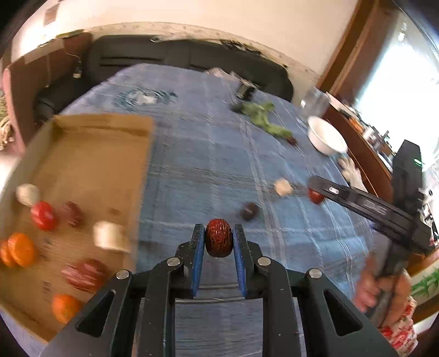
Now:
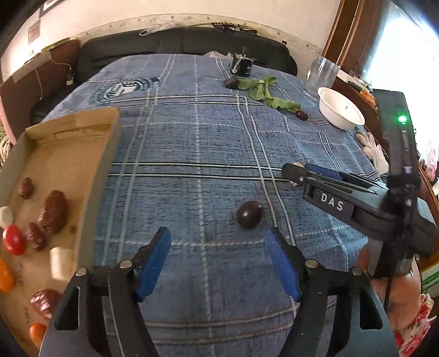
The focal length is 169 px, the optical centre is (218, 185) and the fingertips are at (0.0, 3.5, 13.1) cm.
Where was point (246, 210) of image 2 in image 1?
[247, 208]
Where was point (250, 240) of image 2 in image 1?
[249, 229]
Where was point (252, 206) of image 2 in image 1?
[251, 206]
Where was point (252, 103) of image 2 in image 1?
[252, 127]
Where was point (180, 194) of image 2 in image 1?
[199, 192]
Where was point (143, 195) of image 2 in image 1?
[171, 190]
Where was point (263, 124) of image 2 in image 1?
[261, 147]
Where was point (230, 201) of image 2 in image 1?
[235, 201]
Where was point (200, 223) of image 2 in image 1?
[214, 213]
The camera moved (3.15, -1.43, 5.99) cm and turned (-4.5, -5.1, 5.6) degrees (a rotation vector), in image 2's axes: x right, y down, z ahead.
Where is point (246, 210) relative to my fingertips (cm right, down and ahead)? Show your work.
In image 1: (247, 208)
Lens distortion: small
Without the rotation = (247, 208) rotated by (4.5, 5.1, -5.6) degrees = (264, 191)
Shift in y = 191 - 210 = -19 px
Pixels from centre = 191 - 185 = 6 px
Depth = (focal length × move down - pixels from centre × move ahead) / shift = (169 × (-1.43) - 6 × 5.99) / (-19) = (-241.67 - 35.94) / (-19) = -277.61 / (-19) = 14.6 cm
Right of the camera = (x - centre x) × depth / focal length = (246 - 218) × 14.6 / 169 = 2.4 cm
Down from the camera = (y - centre y) × depth / focal length = (210 - 185) × 14.6 / 169 = 2.2 cm
Offset = (right, down, depth) - fingertips = (2.4, 2.2, 14.6) - (0.0, 3.5, 13.1) = (2.4, -1.3, 1.5) cm
Would the fingertips close on that exact spot? no
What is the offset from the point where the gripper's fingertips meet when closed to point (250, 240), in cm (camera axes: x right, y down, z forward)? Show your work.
In image 1: (249, 229)
Lens distortion: small
Without the rotation = (249, 229) rotated by (4.5, 5.1, -5.6) degrees = (268, 212)
Shift in y = 212 - 240 = -28 px
Pixels from centre = 212 - 185 = 27 px
Depth = (focal length × move down - pixels from centre × move ahead) / shift = (169 × (-1.43) - 27 × 5.99) / (-28) = (-241.67 - 161.73) / (-28) = -403.4 / (-28) = 14.4 cm
Right of the camera ≈ 2.9 cm
Down from the camera ≈ 5.0 cm
Offset = (right, down, depth) - fingertips = (2.9, 5.0, 14.4) - (0.0, 3.5, 13.1) = (2.9, 1.5, 1.3) cm
Would the fingertips close on that exact spot? maybe
